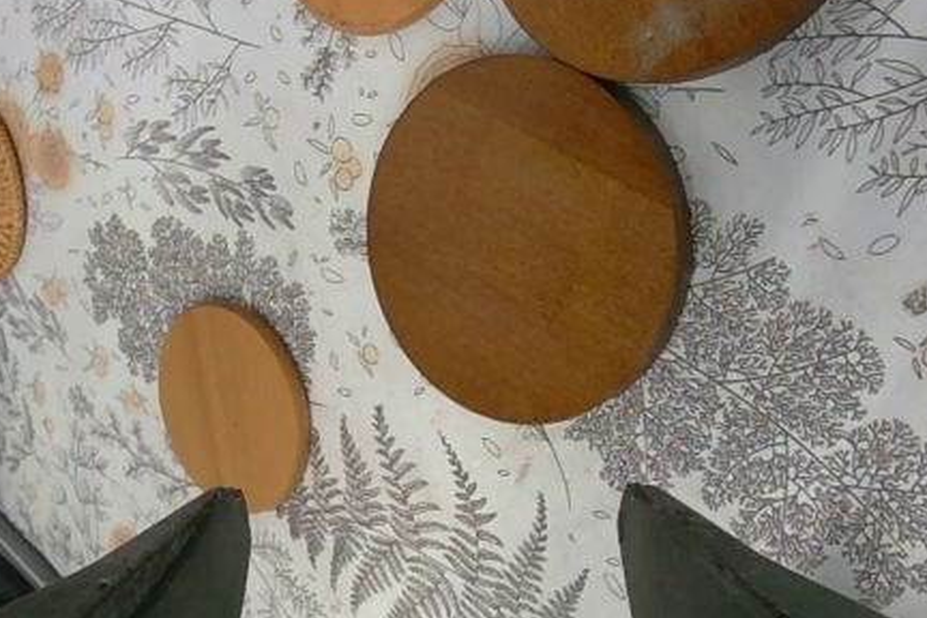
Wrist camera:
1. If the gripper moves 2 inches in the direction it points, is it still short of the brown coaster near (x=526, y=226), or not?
Yes
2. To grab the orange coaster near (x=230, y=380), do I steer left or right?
Left
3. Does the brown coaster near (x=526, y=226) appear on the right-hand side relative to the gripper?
Yes
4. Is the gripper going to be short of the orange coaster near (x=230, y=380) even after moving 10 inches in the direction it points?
No
